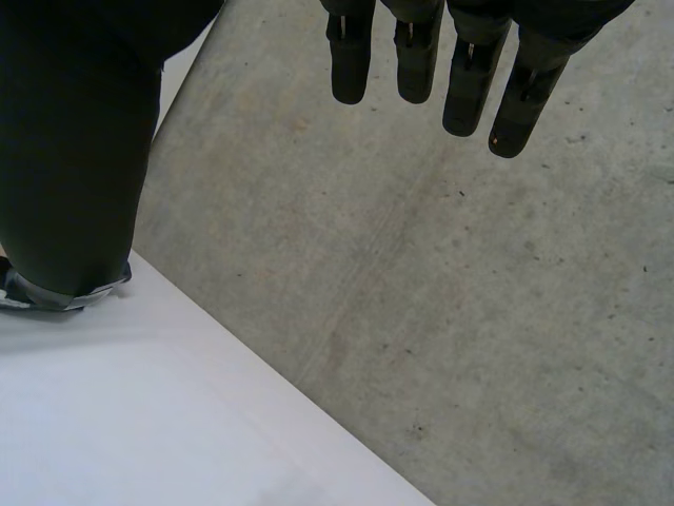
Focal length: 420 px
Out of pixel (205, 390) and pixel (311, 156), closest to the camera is pixel (205, 390).
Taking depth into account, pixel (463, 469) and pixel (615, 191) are 0.455 meters apart.
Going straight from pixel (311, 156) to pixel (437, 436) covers 0.518 meters.
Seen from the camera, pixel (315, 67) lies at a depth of 0.787 meters.
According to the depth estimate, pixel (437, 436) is 0.629 meters from the camera.
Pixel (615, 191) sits 0.573 meters from the camera.
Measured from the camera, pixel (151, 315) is 0.680 meters away.
